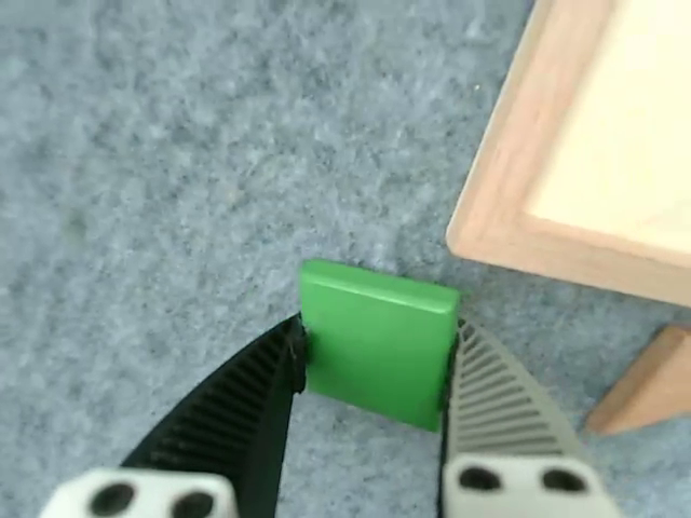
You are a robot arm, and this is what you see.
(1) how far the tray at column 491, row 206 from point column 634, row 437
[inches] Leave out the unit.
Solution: 3.8
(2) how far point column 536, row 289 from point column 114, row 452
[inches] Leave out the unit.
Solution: 4.8
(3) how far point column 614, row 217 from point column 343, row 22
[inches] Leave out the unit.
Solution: 2.8
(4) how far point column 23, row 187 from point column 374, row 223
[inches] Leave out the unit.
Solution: 2.9
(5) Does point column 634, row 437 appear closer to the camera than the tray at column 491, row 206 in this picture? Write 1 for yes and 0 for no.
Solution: 0
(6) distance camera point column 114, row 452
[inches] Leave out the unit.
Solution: 5.4
